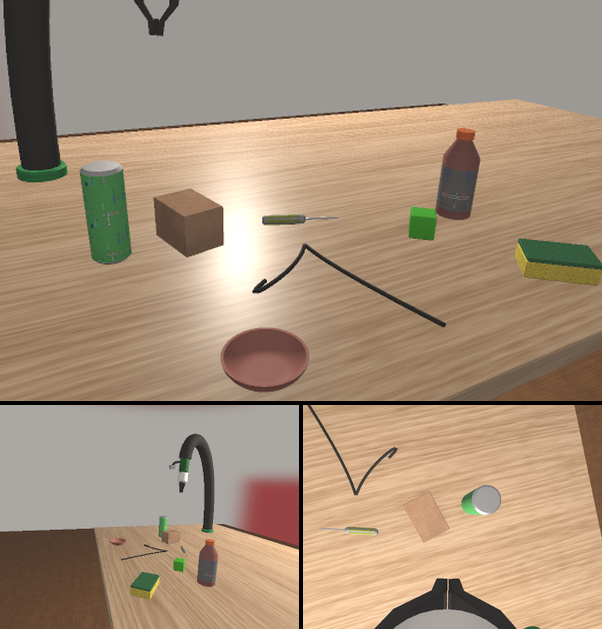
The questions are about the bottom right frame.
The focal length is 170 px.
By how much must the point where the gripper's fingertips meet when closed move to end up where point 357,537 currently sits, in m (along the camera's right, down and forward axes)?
(-0.222, -0.006, 0.272)

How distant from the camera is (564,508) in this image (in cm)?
44.8

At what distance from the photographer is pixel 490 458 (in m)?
0.42

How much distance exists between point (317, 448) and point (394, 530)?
25.5 centimetres

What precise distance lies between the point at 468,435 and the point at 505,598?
429mm

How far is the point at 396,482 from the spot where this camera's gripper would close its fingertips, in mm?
336

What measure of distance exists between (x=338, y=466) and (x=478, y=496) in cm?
33.8

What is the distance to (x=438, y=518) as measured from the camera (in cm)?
35.3

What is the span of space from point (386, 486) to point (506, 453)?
1.018ft

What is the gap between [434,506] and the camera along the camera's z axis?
352 mm

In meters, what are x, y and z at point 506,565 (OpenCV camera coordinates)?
(0.140, 0.126, 0.437)

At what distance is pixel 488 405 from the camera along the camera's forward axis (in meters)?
0.42

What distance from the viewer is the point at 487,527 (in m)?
0.43

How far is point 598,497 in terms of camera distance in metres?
1.47

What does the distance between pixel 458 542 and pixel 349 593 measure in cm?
28.8

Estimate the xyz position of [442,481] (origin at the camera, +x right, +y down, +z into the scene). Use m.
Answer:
(-0.026, -0.088, 0.415)

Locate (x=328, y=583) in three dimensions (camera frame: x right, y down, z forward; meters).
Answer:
(-0.292, 0.156, 0.396)

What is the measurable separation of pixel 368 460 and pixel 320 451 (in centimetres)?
10.7

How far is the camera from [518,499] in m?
0.43

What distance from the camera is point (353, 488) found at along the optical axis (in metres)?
0.39
